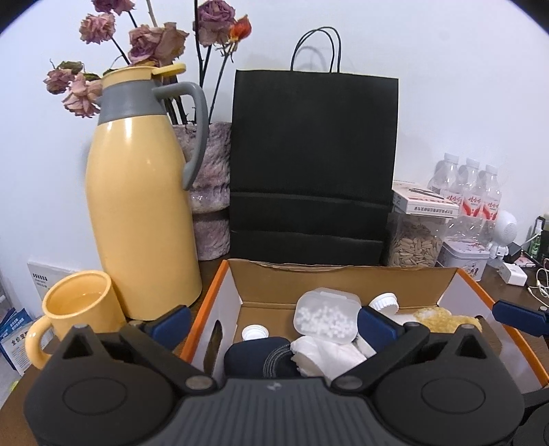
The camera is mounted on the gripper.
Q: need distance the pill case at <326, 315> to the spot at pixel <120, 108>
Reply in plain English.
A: Straight line: 31.3 centimetres.
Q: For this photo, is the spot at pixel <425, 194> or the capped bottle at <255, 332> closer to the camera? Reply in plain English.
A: The capped bottle at <255, 332>, it seems.
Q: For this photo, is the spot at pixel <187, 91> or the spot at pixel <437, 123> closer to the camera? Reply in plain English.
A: It's the spot at pixel <187, 91>.
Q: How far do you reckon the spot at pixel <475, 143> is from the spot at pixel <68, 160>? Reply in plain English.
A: About 101.3 centimetres, straight-line.
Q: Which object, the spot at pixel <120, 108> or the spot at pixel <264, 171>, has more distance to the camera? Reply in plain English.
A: The spot at pixel <264, 171> is more distant.
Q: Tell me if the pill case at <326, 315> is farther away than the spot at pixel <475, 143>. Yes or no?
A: no
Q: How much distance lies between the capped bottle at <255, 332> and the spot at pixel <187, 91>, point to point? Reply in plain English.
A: My estimate is 27.6 centimetres.
